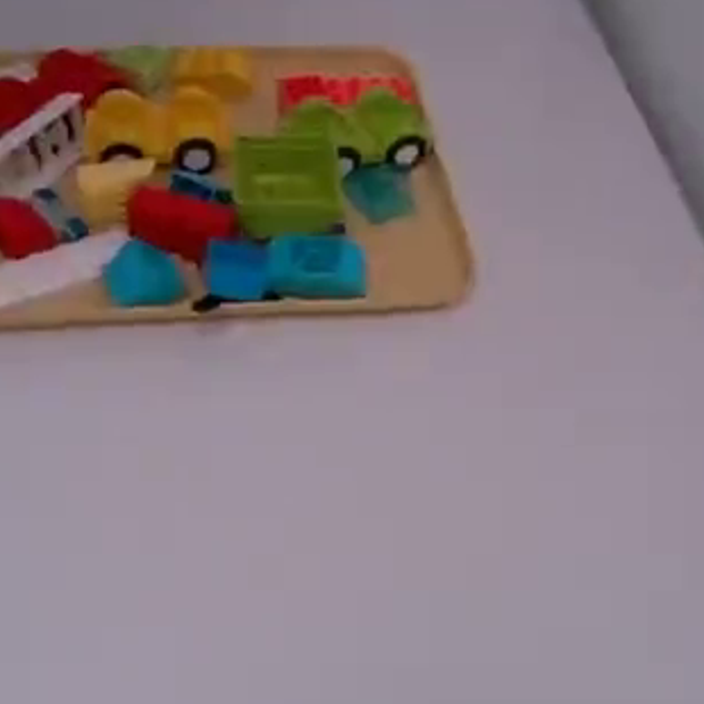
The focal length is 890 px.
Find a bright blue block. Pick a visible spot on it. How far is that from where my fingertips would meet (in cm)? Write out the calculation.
Where the fingertips would meet: at (329, 673), depth ≈ 9.5 cm
Bright blue block: at (237, 278), depth ≈ 50.6 cm
Ahead = object depth - fingertip depth = 50.6 - 9.5 = 41.1 cm
Right of the fingertips ≈ -4.9 cm
Down from the fingertips ≈ -7.4 cm
Straight-line distance = √(ahead² + right² + down²) = √(41.1² + (-4.9)² + (-7.4)²) = 42.0 cm
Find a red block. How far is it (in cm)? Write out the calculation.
Pixel: (176, 223)
Edges: (128, 212), (227, 238)
Apparent span = √((227 - 128)² + (238 - 212)²) = 102 px
True span ≈ 6.2 cm
Depth = focal length · true span / apparent span = 890 · 6.2 / 102 = 54.1 cm
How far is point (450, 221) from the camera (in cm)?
58.2
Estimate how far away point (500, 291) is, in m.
0.551
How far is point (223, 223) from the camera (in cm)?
52.4
